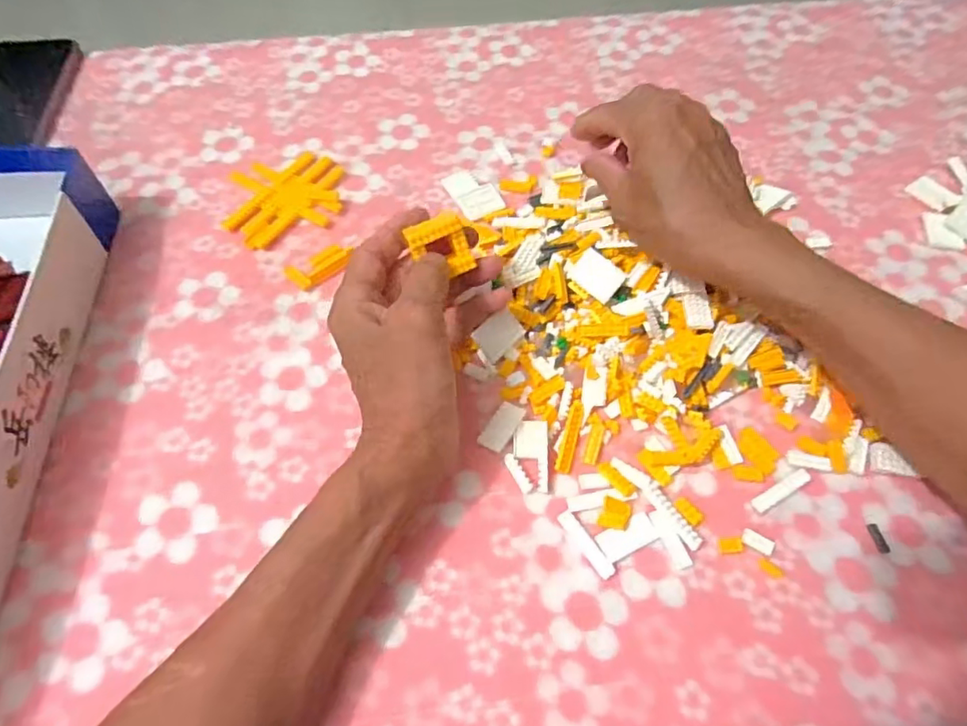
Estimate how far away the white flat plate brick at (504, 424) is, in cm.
34.5
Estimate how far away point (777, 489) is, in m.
0.33
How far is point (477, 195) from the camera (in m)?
0.45
